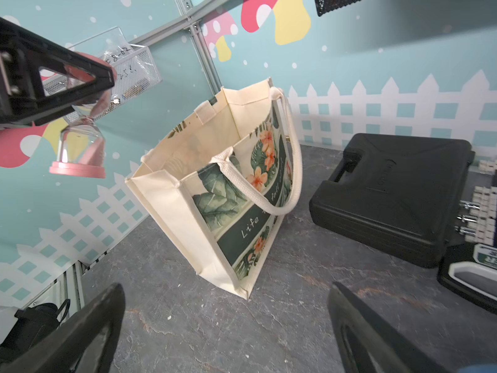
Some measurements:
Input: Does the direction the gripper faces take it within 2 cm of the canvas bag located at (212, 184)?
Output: No
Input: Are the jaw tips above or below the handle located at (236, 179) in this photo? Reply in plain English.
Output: The jaw tips appear below the handle located at (236, 179) in the photo.
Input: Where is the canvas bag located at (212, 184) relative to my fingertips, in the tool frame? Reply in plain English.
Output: Move 2.2 cm to the left, 4.0 cm down and 18.3 cm forward.
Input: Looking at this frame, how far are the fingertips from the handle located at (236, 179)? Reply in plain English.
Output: That's about 17.7 cm.
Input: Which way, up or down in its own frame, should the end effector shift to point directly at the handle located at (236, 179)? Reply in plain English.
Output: In the end effector's frame, the vertical direction toward the handle located at (236, 179) is down.
